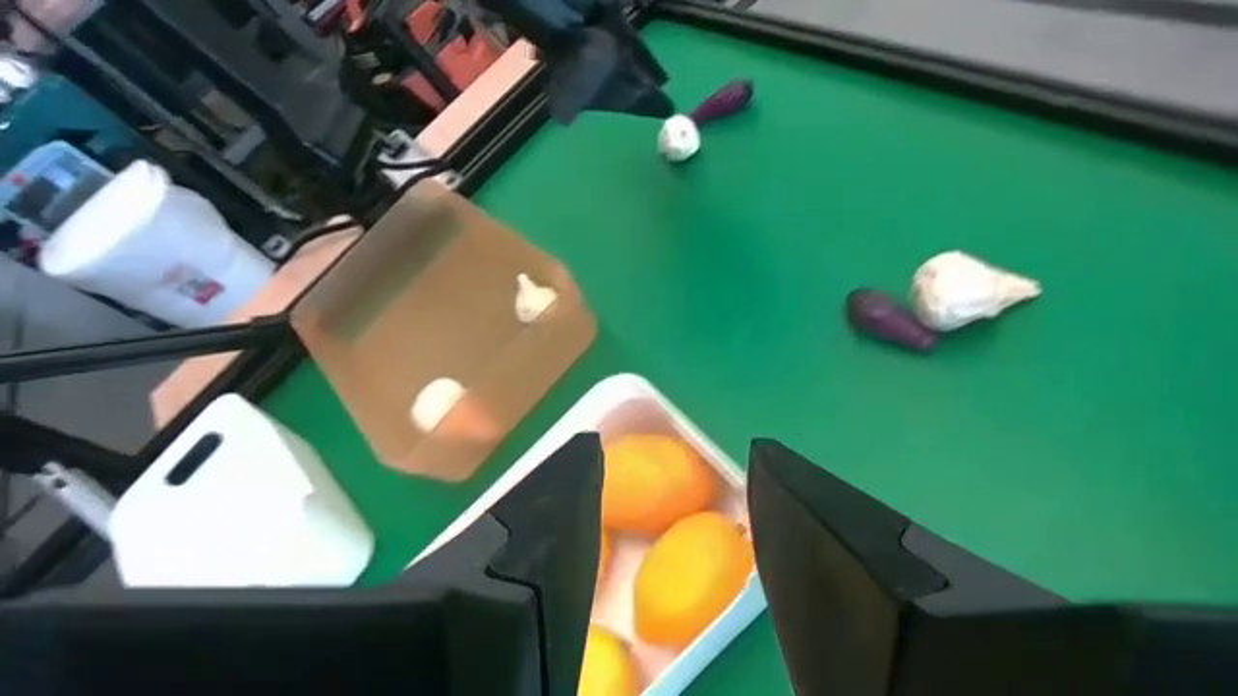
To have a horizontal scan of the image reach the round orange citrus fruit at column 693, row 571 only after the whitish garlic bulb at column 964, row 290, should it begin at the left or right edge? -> Right
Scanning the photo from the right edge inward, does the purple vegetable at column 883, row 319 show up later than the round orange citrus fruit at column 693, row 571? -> No
